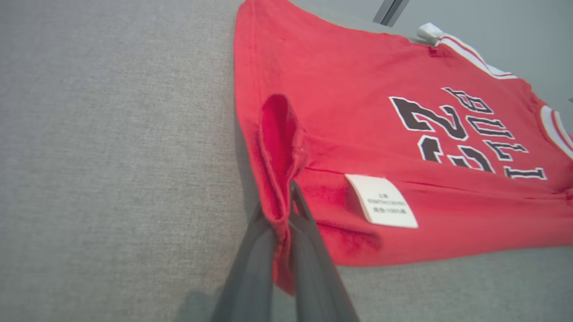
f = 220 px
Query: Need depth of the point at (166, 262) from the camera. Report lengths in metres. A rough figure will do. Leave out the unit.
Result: 0.11
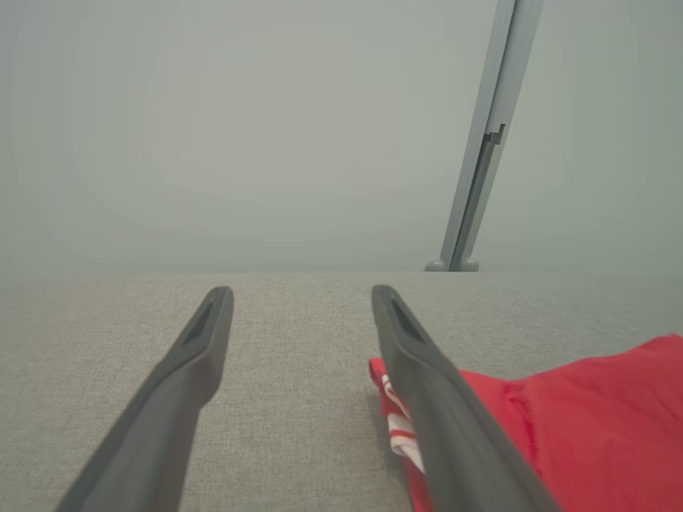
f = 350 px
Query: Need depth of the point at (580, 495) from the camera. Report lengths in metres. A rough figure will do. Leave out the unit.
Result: 0.15
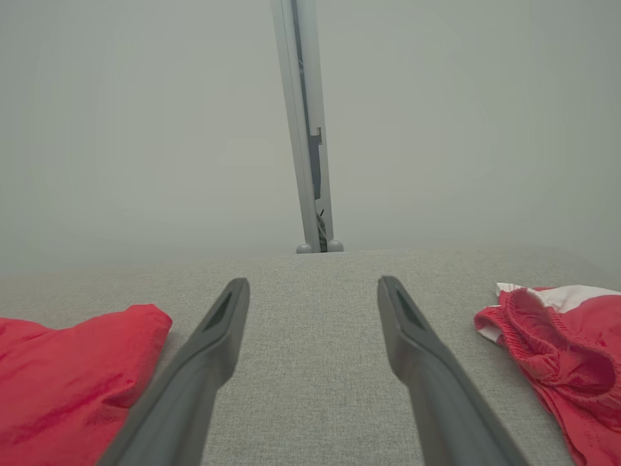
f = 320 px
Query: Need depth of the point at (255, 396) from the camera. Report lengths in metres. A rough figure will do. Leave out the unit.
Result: 0.25
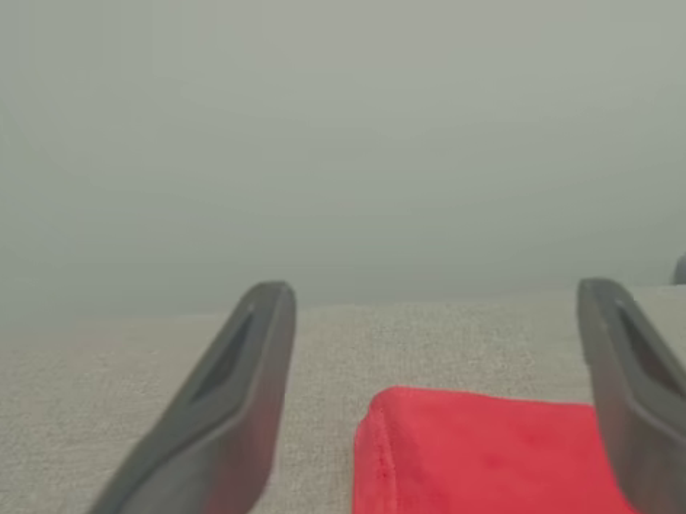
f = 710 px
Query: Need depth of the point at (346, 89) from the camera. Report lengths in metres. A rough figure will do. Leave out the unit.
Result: 0.62
